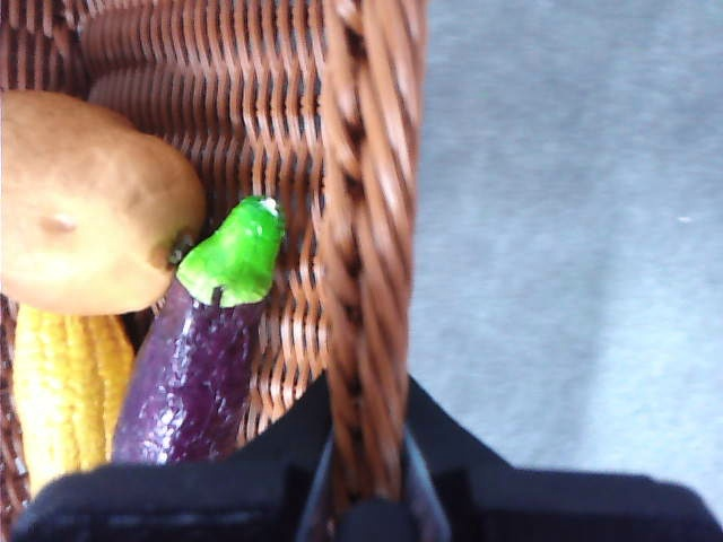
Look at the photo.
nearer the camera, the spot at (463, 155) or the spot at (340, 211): The spot at (340, 211)
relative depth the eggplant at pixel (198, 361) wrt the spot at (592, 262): -2 cm
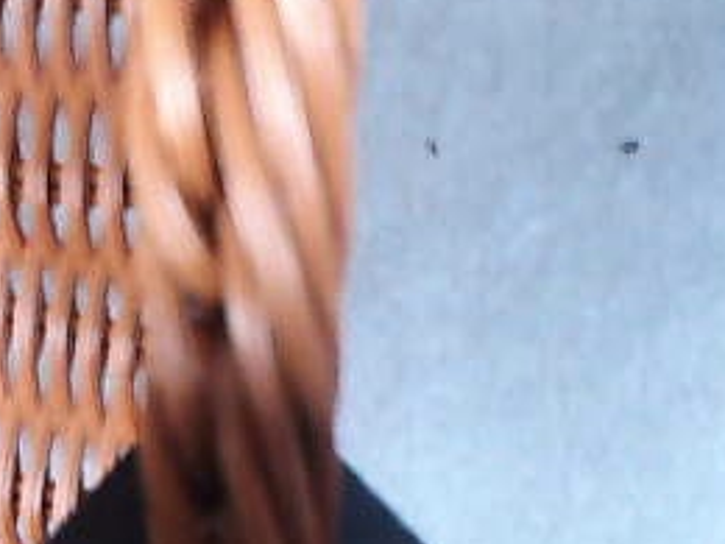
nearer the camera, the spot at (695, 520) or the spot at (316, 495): The spot at (316, 495)
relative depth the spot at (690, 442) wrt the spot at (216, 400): 26 cm
